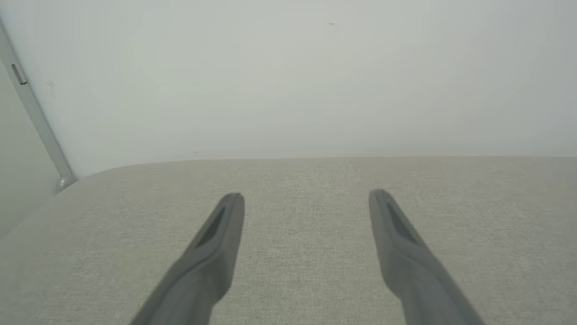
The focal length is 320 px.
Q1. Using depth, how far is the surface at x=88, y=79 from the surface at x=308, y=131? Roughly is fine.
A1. 0.41 meters

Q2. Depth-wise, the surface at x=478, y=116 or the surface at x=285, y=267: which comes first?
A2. The surface at x=285, y=267

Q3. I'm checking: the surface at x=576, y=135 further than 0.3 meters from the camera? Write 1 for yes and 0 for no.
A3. 1

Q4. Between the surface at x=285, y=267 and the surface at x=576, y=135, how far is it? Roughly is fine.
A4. 0.64 meters

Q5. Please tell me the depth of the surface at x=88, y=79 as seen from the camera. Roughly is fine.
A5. 0.61 meters

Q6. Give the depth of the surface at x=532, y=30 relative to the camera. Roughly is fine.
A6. 0.48 meters

